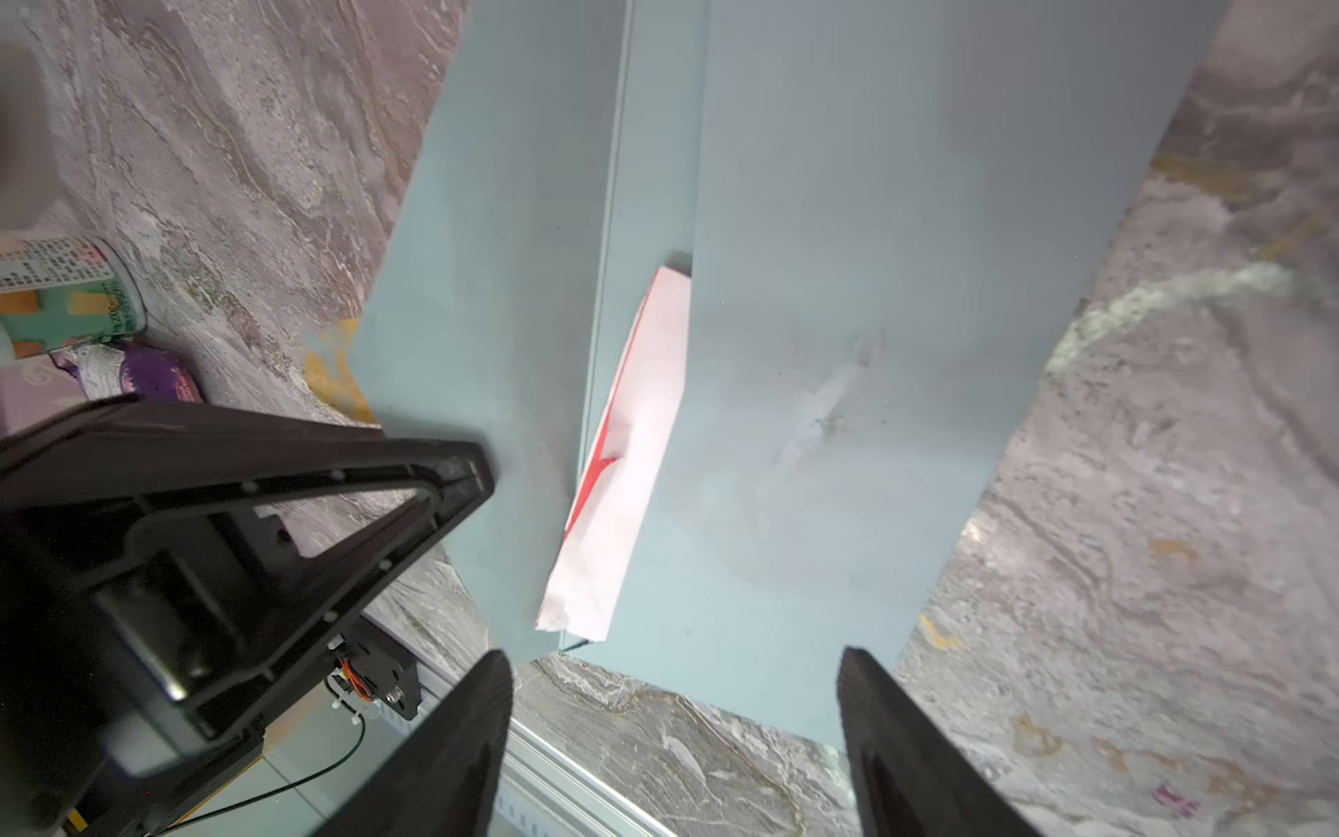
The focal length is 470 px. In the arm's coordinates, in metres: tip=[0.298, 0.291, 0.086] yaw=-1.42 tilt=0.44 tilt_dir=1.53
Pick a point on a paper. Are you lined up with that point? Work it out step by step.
Paper: pixel (607, 515)
Going straight down, the gripper lands at: (760, 502)
Offset right in the picture: about -0.049 m
Offset up in the picture: about -0.010 m
Picture right, in the arm's axes = (cos(yaw), sin(yaw)) = (cos(-1.42), sin(-1.42)) = (0.150, -0.989)
Picture up, in the arm's axes = (-sin(yaw), cos(yaw)) = (0.989, 0.150)
Move = offset right * picture right + offset up * picture up = -0.049 * (0.150, -0.989) + (-0.010) * (0.989, 0.150) = (-0.017, 0.047) m
Goal = tip + move = (0.298, 0.291) + (-0.017, 0.047) = (0.281, 0.338) m
Distance to move = sqrt((-0.017)^2 + 0.047^2) = 0.050 m
Lined up (within 0.02 m)? 0.050 >= 0.02, so no
